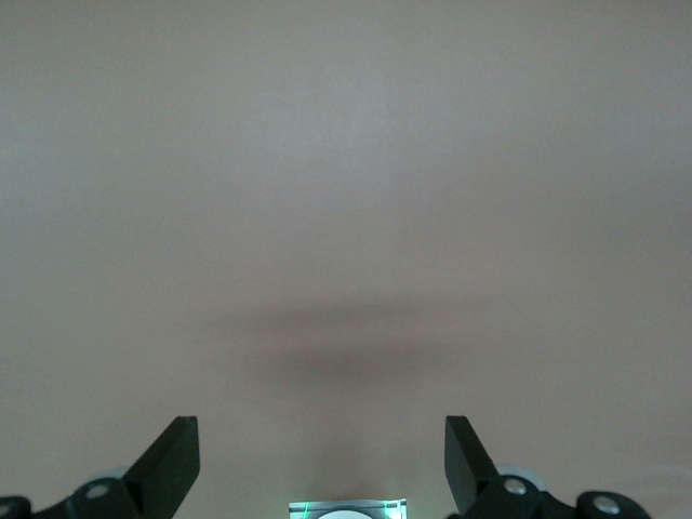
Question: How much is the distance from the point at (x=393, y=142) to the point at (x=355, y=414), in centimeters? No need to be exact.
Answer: Approximately 42 centimeters.

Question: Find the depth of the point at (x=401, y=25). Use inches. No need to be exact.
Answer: Approximately 22 inches.

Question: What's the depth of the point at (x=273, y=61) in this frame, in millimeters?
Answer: Approximately 566 millimeters.

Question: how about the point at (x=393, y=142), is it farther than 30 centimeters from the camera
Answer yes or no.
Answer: Yes.

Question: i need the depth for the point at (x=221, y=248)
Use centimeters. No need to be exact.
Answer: Approximately 61 centimeters.

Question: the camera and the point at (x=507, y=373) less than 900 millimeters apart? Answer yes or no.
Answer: Yes.

